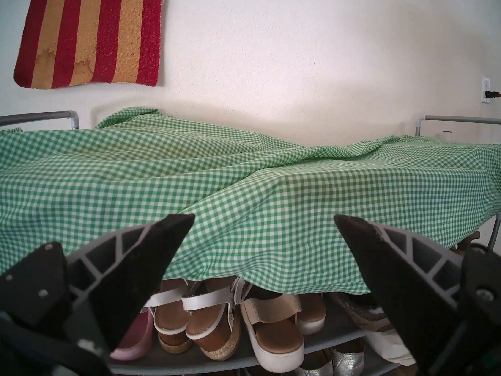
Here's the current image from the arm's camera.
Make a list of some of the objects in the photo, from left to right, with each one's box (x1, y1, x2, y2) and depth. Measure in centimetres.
1. pink shoe: [110, 308, 154, 361], 26.4 cm
2. white strap sandal: [145, 279, 192, 354], 28.8 cm
3. white strap sandal: [182, 276, 245, 361], 27.2 cm
4. white strap sandal: [240, 286, 304, 373], 30.3 cm
5. beige platform sandal: [296, 293, 326, 335], 33.3 cm

